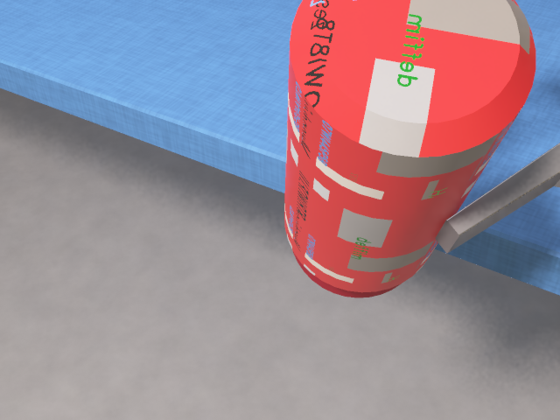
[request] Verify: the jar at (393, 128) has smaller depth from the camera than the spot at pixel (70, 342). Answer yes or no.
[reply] Yes
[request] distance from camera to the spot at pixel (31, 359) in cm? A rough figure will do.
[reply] About 121 cm
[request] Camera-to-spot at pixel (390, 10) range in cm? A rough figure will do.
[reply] About 19 cm
